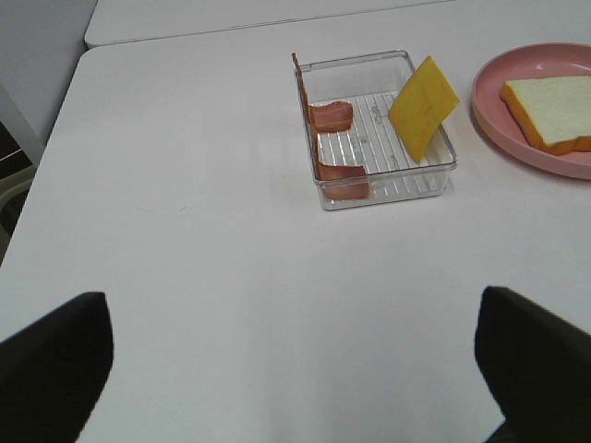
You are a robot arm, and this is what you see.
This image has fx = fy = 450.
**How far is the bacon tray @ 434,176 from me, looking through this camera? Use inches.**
17.1 in

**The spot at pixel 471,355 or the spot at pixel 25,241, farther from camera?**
the spot at pixel 25,241

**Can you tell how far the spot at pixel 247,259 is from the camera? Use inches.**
16.8 in

